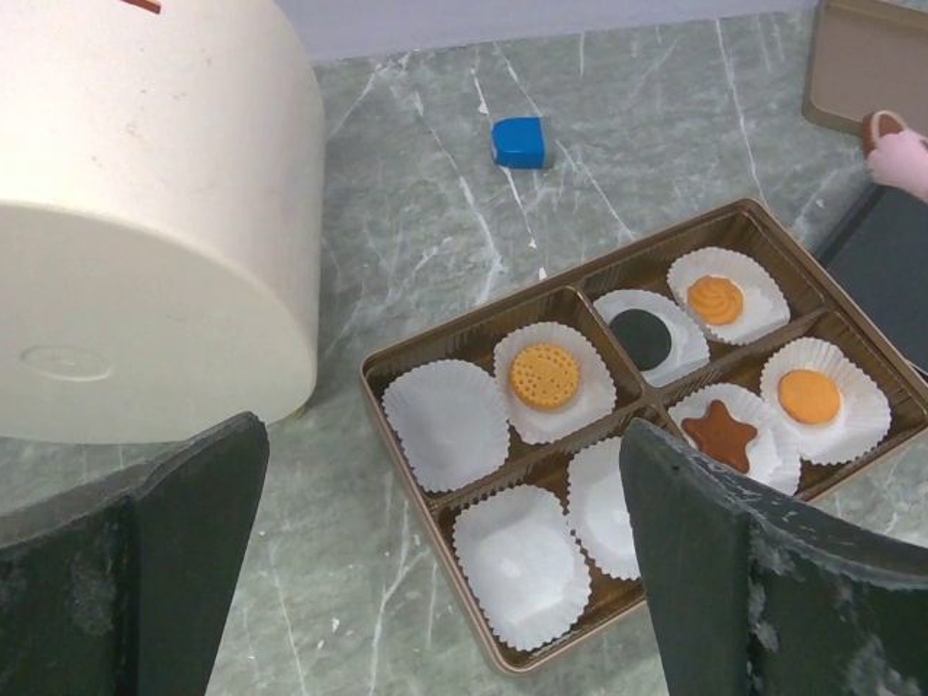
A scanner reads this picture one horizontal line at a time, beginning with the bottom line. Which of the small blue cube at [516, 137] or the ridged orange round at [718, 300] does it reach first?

The ridged orange round.

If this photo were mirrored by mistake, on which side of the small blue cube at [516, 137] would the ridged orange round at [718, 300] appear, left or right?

Left.

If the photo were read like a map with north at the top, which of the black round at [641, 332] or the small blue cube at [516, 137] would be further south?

The black round.

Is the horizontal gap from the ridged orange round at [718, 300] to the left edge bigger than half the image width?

Yes.

